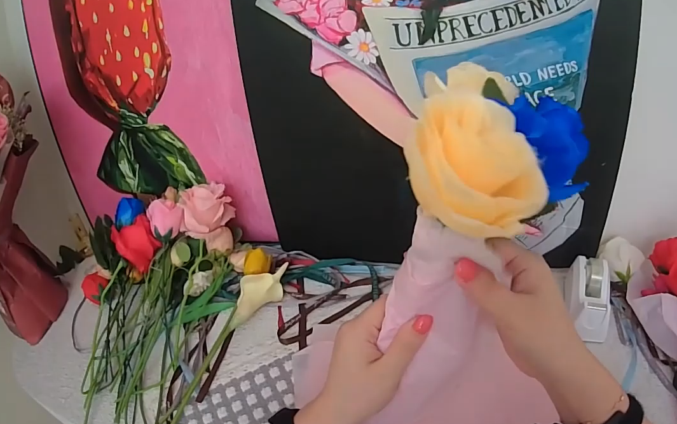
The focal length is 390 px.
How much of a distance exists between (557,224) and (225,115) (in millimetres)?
470

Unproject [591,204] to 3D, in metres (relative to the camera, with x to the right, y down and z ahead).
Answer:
(0.321, -0.013, 0.426)

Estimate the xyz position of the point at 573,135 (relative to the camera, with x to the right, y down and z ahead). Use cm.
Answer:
(13.5, -4.6, 19.5)

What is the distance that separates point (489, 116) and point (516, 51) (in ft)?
0.87

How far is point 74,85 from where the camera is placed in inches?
20.97

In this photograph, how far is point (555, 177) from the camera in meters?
0.17

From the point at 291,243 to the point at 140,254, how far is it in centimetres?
22.9

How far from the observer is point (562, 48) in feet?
1.12

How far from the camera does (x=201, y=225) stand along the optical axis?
523 millimetres

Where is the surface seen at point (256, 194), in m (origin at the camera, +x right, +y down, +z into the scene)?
(-0.123, -0.027, 0.577)

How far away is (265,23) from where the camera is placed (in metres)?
0.42

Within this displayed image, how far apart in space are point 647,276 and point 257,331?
551mm

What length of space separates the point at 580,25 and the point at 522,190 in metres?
0.31

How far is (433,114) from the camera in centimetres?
15.9

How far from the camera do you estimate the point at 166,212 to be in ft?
1.71

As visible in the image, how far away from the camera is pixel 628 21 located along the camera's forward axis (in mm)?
298

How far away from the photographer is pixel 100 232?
1.834 feet
